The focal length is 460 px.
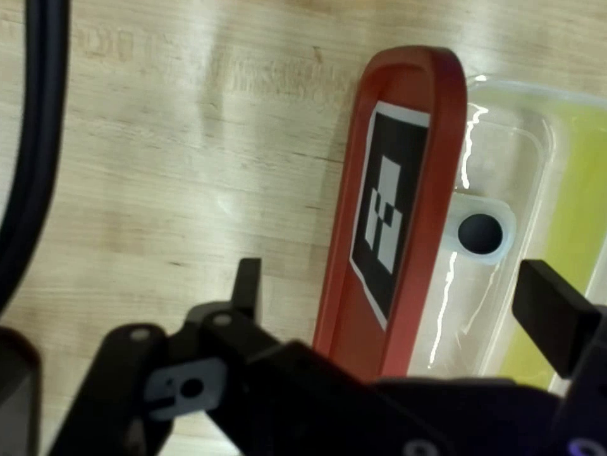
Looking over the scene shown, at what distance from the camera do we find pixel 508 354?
314 millimetres

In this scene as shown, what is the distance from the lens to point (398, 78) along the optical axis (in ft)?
0.674

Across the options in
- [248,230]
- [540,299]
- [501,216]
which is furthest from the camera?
[248,230]

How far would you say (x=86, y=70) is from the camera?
10.06 inches

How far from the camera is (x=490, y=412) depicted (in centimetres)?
8.8

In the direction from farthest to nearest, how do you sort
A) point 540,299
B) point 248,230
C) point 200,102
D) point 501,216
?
1. point 248,230
2. point 200,102
3. point 501,216
4. point 540,299

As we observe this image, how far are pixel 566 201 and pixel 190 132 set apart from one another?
0.745 ft

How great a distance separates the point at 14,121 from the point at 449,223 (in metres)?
0.247

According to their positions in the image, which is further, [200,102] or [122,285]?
[122,285]

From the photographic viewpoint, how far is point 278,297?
29.9 cm

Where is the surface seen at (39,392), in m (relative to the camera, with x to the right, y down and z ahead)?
(-0.174, 0.108, 0.307)

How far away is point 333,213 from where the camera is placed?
284 millimetres

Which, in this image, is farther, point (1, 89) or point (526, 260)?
point (1, 89)

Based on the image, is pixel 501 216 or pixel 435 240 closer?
pixel 435 240

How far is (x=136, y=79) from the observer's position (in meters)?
0.258

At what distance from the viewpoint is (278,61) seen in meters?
0.258

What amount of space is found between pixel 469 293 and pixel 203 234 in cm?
17.4

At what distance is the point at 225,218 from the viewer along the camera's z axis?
0.926ft

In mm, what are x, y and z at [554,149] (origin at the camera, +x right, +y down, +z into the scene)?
(149, -47, 274)

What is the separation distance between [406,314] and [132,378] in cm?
11.2

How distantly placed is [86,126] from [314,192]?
0.136m

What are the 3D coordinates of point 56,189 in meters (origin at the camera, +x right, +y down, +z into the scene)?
(-0.145, -0.022, 0.274)

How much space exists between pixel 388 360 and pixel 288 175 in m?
0.131
